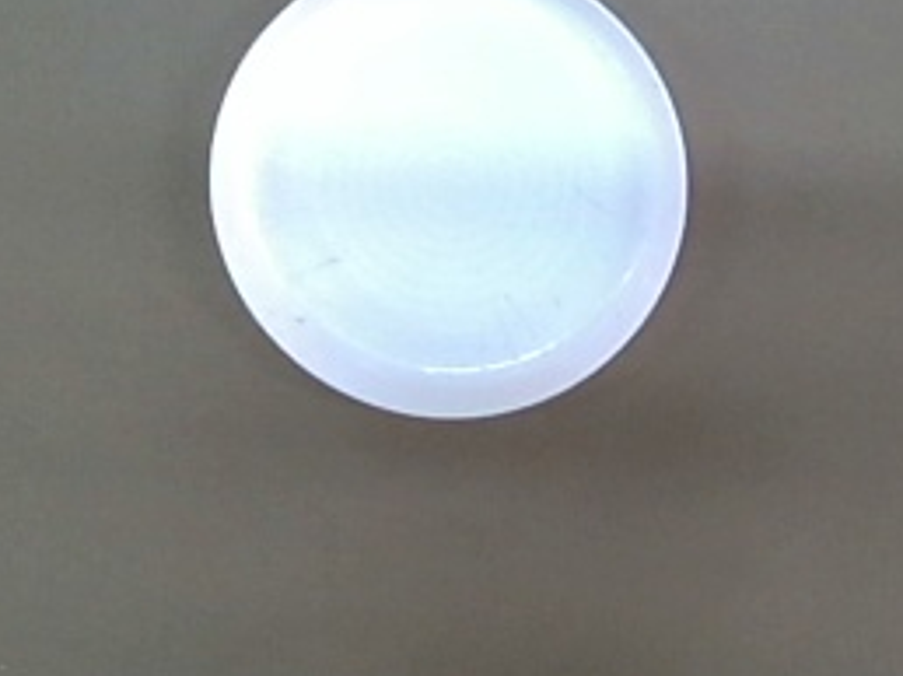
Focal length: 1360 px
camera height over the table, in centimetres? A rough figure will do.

The lens's height over the table is 54 cm.

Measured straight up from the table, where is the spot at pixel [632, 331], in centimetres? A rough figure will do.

The spot at pixel [632, 331] is 2 cm above the table.

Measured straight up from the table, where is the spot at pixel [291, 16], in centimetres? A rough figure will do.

Measured up from the table, the spot at pixel [291, 16] is at 2 cm.

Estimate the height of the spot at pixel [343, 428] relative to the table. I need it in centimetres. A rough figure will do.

Measured up from the table, the spot at pixel [343, 428] is at 0 cm.

